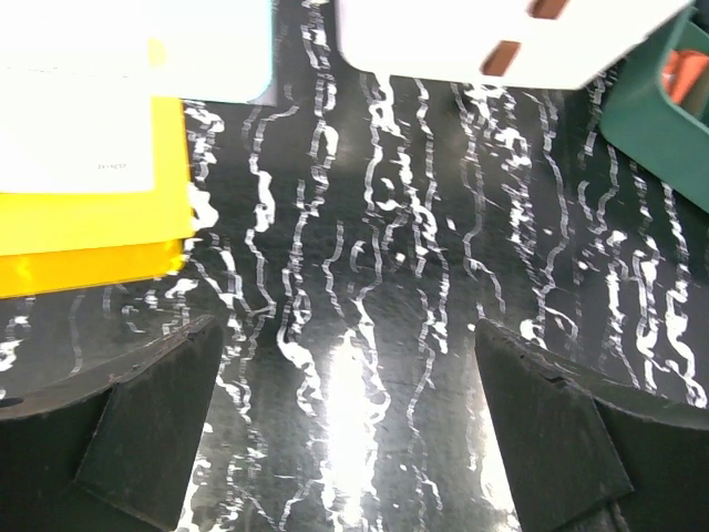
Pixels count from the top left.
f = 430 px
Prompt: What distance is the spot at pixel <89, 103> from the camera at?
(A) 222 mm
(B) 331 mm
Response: B

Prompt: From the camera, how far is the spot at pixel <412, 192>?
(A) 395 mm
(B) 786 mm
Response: A

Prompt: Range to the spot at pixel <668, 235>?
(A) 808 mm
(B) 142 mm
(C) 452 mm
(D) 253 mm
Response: C

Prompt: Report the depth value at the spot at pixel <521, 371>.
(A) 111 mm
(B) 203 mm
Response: A

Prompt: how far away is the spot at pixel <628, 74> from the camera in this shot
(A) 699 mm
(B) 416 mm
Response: B

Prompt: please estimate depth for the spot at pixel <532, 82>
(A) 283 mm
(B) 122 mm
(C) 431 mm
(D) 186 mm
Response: C

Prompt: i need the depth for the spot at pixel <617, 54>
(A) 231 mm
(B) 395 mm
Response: B

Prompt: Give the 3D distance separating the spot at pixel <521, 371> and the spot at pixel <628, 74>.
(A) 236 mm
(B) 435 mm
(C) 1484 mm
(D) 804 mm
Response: B

